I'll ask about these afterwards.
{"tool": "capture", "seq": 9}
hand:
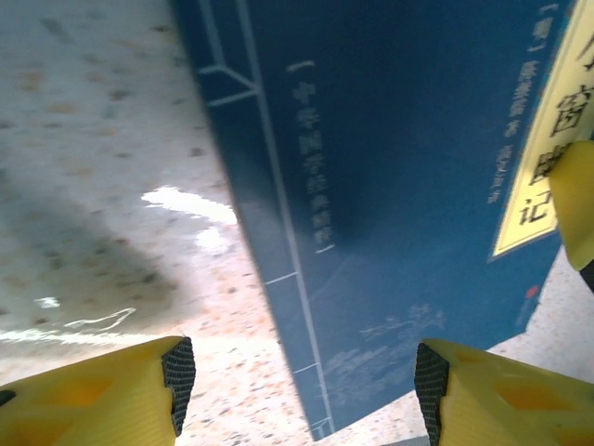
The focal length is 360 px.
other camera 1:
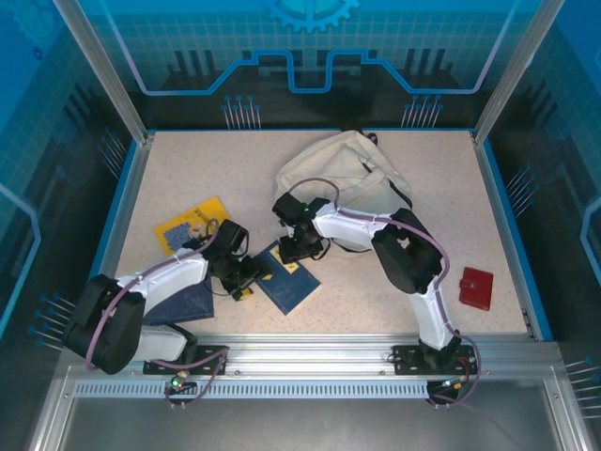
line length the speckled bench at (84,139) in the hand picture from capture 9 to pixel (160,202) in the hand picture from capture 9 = 0.019 metres
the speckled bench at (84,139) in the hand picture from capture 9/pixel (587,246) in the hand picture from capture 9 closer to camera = the speckled bench at (84,139) in the hand picture from capture 9
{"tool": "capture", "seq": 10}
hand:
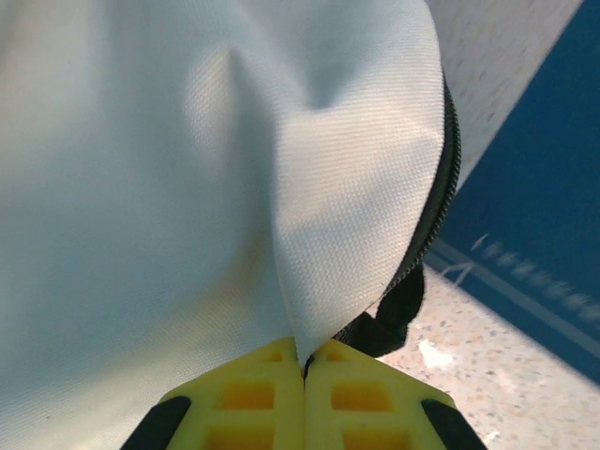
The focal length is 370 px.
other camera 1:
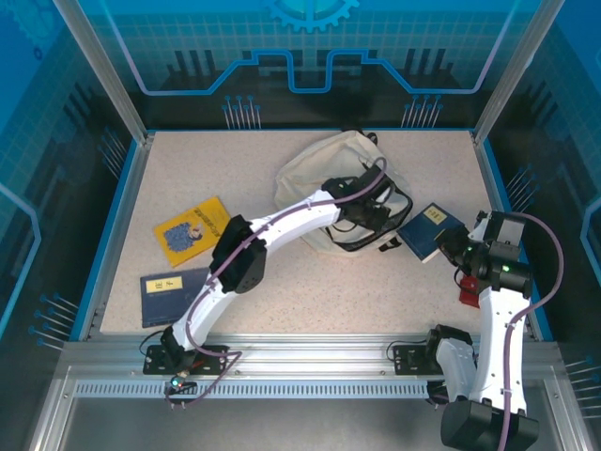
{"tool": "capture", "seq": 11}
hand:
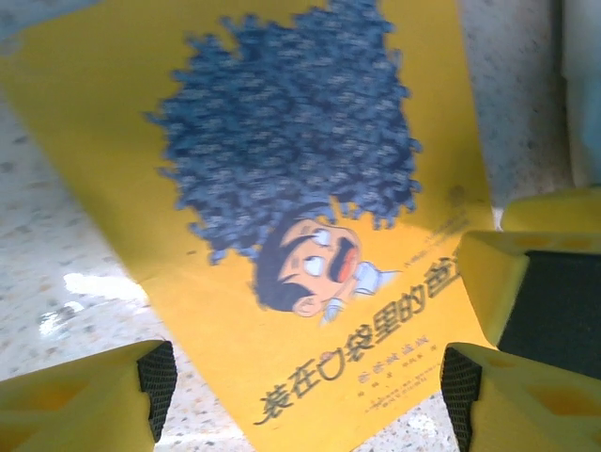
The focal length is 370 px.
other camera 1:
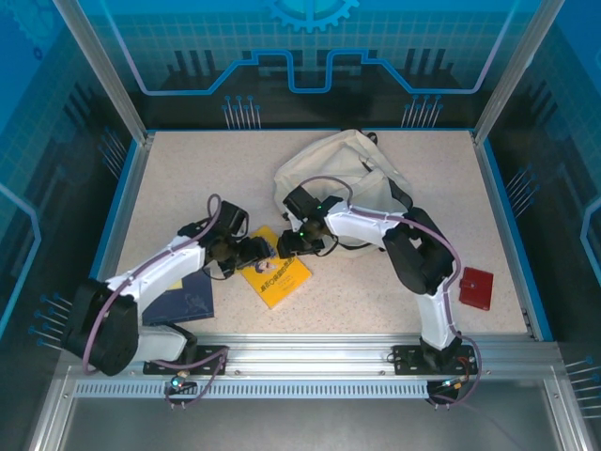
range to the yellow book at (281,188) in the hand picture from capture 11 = 0.133 metres
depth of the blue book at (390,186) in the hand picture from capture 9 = 0.102 metres
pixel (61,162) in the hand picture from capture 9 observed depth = 0.066 metres
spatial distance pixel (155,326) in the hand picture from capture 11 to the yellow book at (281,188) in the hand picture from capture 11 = 0.072 metres
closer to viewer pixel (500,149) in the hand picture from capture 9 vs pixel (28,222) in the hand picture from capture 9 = pixel (28,222) in the hand picture from capture 9
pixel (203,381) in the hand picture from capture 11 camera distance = 0.156 metres
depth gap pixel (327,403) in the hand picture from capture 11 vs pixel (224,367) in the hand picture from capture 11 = 0.026 metres
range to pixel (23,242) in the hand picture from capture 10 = 0.165 metres
